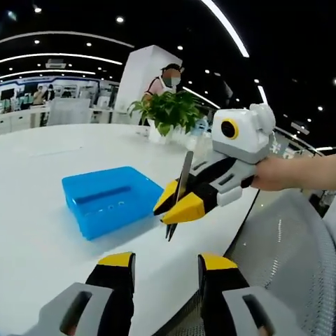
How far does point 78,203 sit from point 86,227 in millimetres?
96

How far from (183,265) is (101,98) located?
3687 millimetres

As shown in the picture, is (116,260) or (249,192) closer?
(116,260)

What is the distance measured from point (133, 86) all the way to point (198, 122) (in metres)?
2.68

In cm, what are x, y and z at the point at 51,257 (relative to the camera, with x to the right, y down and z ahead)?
(-16.6, 12.1, 13.0)

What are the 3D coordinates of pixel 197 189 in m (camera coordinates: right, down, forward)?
(0.033, 0.025, 0.165)

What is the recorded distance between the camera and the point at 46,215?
7.53 inches

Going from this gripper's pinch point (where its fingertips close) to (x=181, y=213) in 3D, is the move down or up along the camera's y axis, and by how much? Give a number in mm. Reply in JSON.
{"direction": "up", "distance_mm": 20}

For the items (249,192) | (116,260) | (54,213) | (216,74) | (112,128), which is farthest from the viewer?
(216,74)

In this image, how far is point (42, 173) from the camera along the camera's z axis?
11.50 inches

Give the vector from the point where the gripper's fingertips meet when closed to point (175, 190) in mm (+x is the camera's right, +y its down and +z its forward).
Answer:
(5, -43, 64)

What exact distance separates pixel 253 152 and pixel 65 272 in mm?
287

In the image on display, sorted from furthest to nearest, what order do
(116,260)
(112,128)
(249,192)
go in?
1. (112,128)
2. (249,192)
3. (116,260)

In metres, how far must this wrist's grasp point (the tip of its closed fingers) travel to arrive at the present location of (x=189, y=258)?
0.13

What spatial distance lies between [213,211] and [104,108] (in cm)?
347.8

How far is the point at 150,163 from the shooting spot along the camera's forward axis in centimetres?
53.9

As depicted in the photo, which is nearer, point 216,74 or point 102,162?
point 102,162

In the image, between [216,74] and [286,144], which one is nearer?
[216,74]

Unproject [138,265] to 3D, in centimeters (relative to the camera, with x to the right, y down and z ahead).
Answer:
(-4.3, 13.7, 17.5)

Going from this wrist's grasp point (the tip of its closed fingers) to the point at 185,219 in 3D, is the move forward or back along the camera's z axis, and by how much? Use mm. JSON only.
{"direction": "forward", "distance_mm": 46}

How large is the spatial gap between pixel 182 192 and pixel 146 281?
132mm

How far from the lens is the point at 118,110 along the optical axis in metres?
3.17

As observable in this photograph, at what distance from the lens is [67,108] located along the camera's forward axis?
123.6 centimetres

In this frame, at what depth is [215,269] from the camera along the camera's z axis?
0.239ft

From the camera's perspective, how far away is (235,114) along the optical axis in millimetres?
159

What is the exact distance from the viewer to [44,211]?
0.647 ft

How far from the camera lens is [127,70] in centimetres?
294.9
